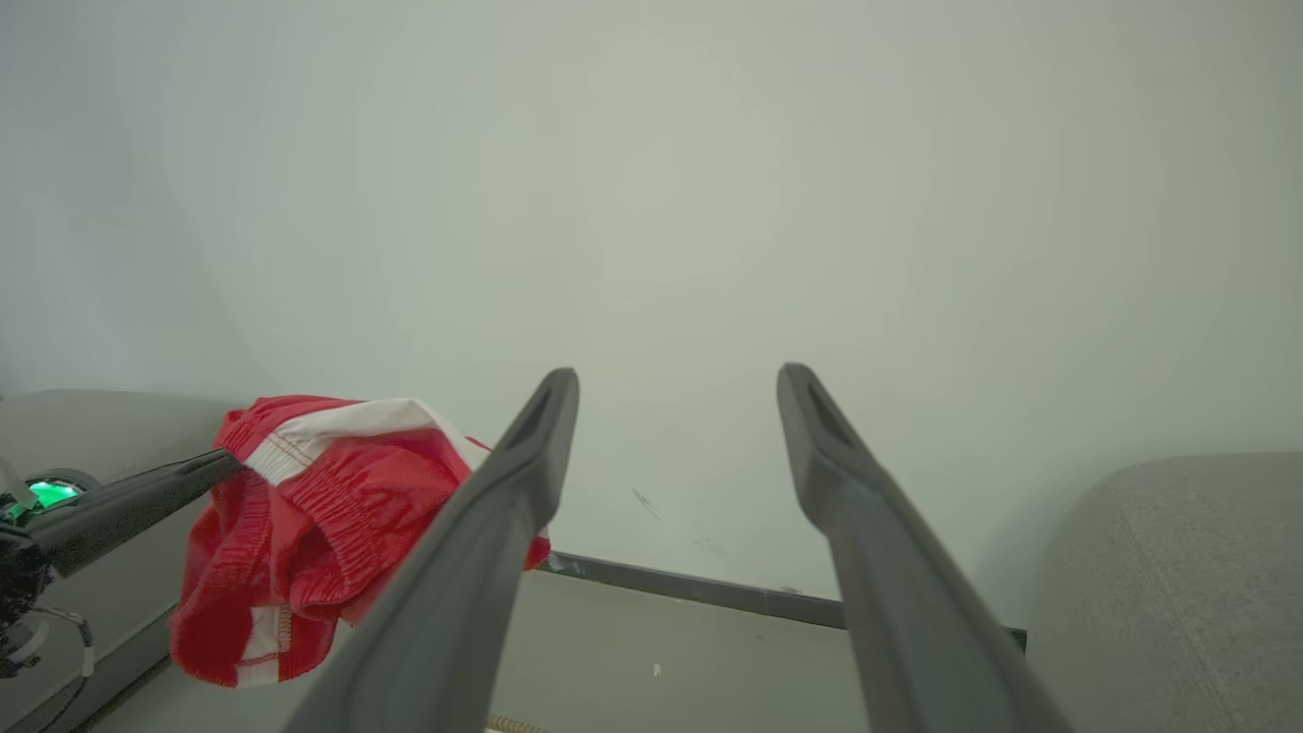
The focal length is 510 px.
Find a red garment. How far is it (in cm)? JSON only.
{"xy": [309, 527], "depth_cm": 20.9}
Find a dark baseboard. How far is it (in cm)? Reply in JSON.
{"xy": [776, 604], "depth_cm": 66.7}
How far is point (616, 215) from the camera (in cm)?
50.8
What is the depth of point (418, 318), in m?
0.696
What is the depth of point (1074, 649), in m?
0.333
